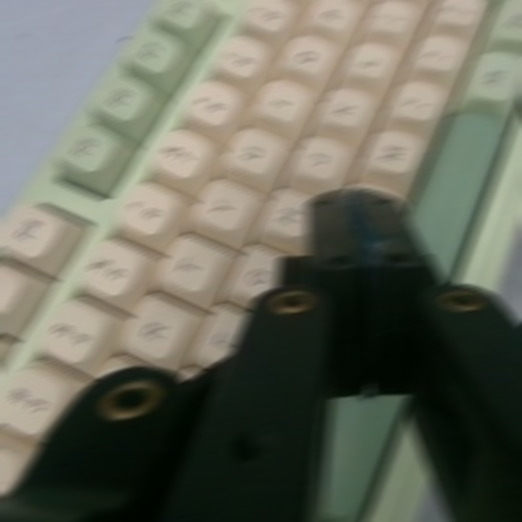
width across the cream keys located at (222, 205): 16 millimetres.
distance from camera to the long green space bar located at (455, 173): 131 millimetres.
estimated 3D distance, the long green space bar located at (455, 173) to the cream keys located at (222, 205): 65 millimetres.
